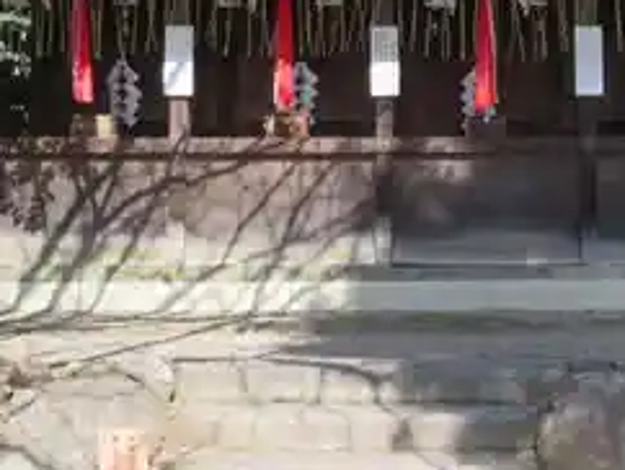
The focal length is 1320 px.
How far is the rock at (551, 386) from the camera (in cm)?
700.8
